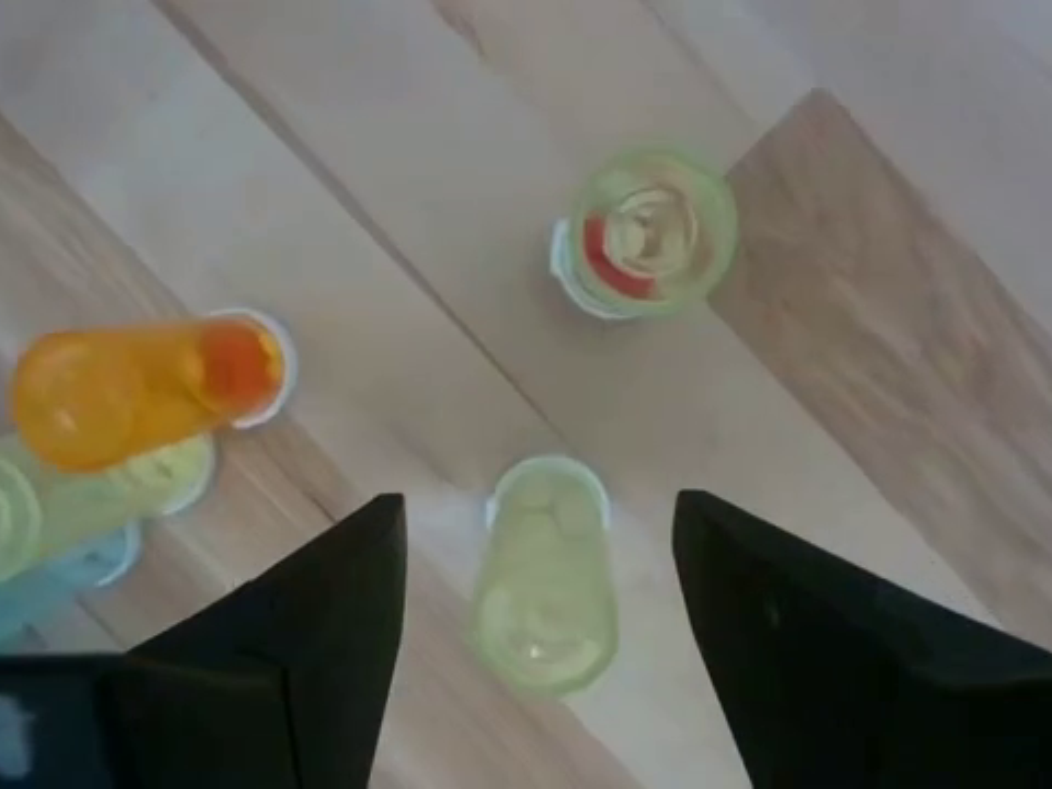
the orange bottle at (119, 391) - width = 20 mm.
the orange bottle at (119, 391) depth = 107 mm.
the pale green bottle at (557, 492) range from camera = 153 mm.
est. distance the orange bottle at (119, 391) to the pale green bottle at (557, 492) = 87 mm.
